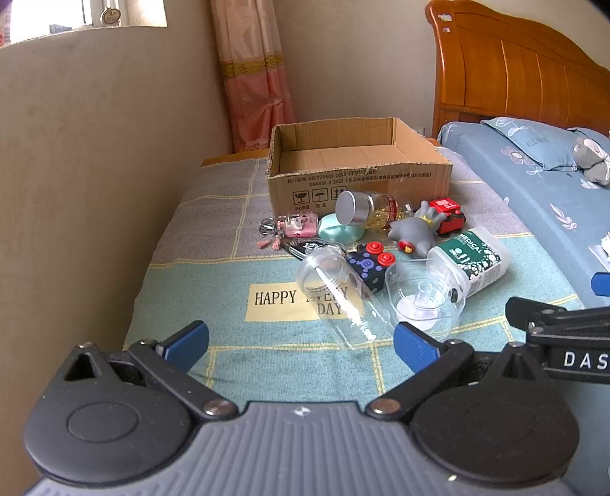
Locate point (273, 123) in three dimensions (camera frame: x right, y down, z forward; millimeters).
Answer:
(-106, -487, 966)

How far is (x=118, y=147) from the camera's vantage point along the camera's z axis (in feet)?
1.21

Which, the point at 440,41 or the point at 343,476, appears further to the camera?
the point at 440,41

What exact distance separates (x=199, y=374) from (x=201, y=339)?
0.14m

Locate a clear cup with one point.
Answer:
(425, 301)

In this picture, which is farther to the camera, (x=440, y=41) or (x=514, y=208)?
(x=440, y=41)

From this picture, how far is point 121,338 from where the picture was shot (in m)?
0.35

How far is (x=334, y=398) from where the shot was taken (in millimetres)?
215

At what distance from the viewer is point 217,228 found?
402mm

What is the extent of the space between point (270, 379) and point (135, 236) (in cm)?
34.4

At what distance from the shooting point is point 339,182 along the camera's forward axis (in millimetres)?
345

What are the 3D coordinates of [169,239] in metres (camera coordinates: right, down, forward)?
(-0.197, -0.026, 0.392)

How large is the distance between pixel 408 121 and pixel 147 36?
123.9cm

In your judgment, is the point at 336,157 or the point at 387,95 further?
the point at 387,95

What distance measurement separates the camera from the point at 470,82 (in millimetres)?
919

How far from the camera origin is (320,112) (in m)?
1.23

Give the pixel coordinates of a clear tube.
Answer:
(336, 301)

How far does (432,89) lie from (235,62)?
94.2 centimetres

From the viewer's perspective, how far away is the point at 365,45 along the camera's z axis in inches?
39.72
